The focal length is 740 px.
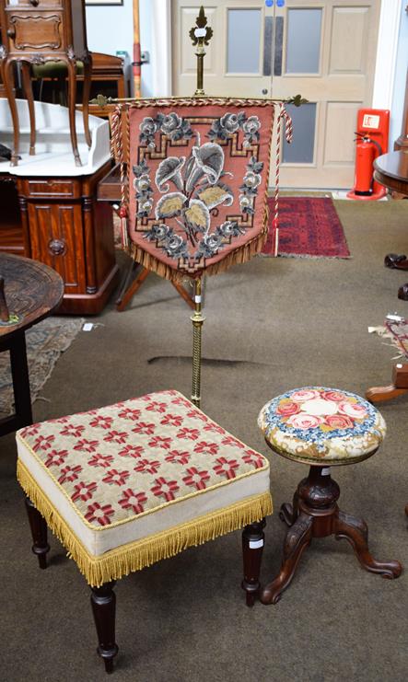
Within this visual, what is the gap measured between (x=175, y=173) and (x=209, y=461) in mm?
836

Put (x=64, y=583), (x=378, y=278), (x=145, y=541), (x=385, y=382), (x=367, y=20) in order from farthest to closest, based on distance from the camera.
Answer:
1. (x=367, y=20)
2. (x=378, y=278)
3. (x=385, y=382)
4. (x=64, y=583)
5. (x=145, y=541)

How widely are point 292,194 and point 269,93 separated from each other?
944mm

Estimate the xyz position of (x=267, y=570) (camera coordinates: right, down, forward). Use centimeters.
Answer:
(18, 66, 212)

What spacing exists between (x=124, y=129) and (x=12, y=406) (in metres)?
1.34

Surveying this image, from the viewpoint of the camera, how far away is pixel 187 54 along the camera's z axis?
6.58m

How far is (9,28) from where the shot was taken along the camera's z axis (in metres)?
3.59

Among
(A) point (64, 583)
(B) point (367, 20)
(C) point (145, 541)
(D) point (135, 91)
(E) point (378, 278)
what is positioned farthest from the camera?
(B) point (367, 20)

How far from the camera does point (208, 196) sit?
84.0 inches

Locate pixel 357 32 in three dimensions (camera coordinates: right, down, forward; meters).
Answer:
(1.32, -2.66, 6.36)

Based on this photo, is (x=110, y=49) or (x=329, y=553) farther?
(x=110, y=49)

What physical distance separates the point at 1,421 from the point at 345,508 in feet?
3.88

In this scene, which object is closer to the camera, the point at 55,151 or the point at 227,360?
the point at 227,360

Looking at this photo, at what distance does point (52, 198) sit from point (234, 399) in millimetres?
1442

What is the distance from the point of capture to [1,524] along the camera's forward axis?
2.33m

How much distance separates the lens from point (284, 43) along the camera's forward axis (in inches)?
253

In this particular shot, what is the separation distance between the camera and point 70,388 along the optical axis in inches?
125

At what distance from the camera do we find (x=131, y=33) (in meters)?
6.48

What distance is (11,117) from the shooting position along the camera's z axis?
4137 mm

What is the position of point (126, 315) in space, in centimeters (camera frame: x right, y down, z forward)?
(-42, -14, 396)

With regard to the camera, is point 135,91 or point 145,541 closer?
point 145,541

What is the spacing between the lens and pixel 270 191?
6820 mm

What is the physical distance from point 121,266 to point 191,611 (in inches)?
118
